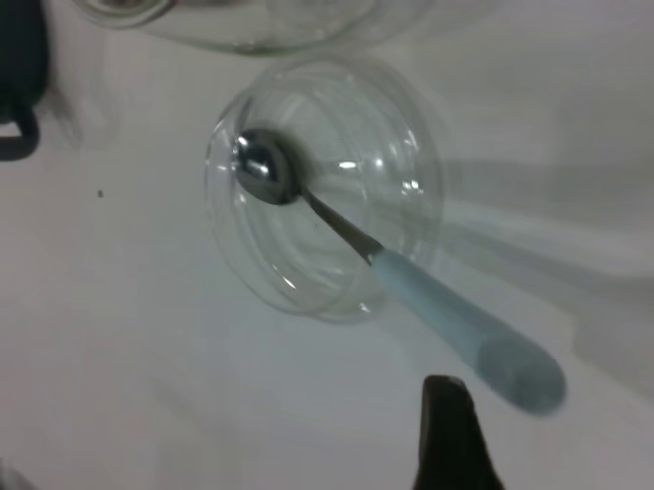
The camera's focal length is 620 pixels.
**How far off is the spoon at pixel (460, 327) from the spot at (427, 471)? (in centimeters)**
Straight line: 5.5 cm.

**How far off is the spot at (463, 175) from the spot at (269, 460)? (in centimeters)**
Straight line: 16.1 cm.

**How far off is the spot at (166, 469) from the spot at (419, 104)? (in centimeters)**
Straight line: 24.9 cm.

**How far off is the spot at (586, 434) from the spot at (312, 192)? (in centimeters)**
Straight line: 11.4 cm.

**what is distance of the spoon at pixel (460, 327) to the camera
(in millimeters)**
It's roughly 141 mm from the lens.

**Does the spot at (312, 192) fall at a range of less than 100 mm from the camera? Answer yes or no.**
no

